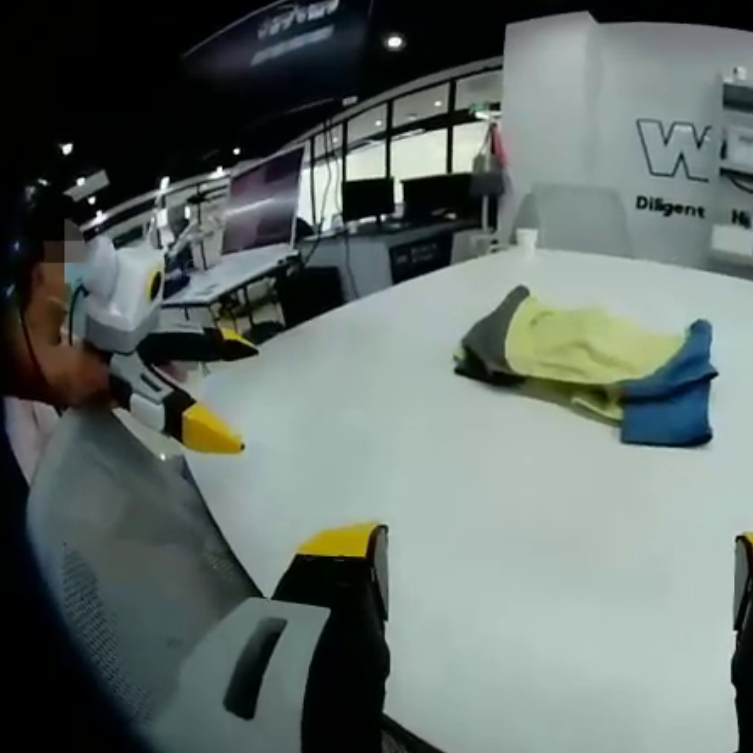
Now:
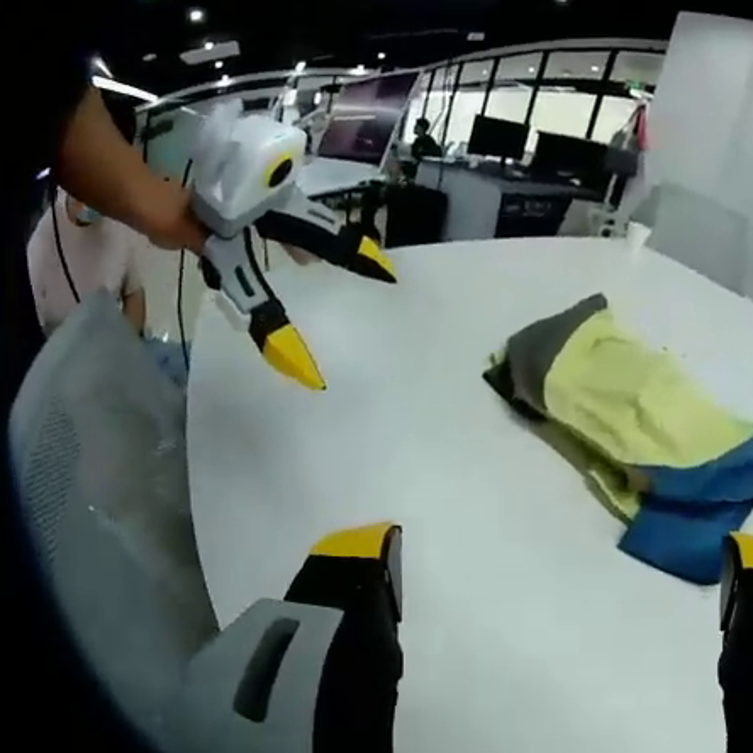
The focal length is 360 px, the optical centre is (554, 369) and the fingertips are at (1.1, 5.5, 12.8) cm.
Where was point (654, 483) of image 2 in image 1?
[627, 388]
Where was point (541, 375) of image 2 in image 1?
[501, 354]
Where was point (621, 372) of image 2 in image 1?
[562, 330]
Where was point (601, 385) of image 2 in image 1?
[551, 344]
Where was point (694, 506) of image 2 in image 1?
[664, 394]
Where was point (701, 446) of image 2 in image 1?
[649, 359]
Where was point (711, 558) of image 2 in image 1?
[695, 425]
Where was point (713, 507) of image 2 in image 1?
[679, 391]
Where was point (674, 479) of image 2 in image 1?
[639, 382]
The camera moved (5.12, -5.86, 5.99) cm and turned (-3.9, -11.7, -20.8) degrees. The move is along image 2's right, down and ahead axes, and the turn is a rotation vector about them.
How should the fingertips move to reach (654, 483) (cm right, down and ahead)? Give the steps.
Match in image 1: (627, 388)
Lens distortion: too large to triangulate
Estimated depth ≈ 26.4 cm
Right of the camera ≈ 7.8 cm
Down from the camera ≈ 9.0 cm
From the fingertips = (right, down, depth) - fingertips = (7.8, 9.0, 26.4) - (1.1, 5.5, 12.8) = (6.7, 3.5, 13.6) cm
Between the fingers? no
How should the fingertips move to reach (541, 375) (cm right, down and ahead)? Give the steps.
Match in image 1: (501, 354)
Lens distortion: small
Without the rotation = (501, 354) rotated by (3.9, 11.7, 20.8) degrees = (586, 325)
Parallax in y = 325 - 375 = -50 px
Pixels from centre = 325 - 369 = -44 px
Depth = (focal length × move down - pixels from centre × move ahead) / parallax = (360 × (-5.86) - (-44) × 5.99) / (-50) = (-2109.6 - (-263.56)) / (-50) = -1846.04 / (-50) = 36.9 cm
Right of the camera = (x - centre x) × depth / focal length = (541 - 554) × 36.9 / 360 = -1.3 cm
Down from the camera = (y - centre y) × depth / focal length = (375 - 369) × 36.9 / 360 = 0.6 cm
From the fingertips = (right, down, depth) - fingertips = (-1.3, 0.6, 36.9) - (1.1, 5.5, 12.8) = (-2.4, -4.9, 24.1) cm
Between the fingers? no
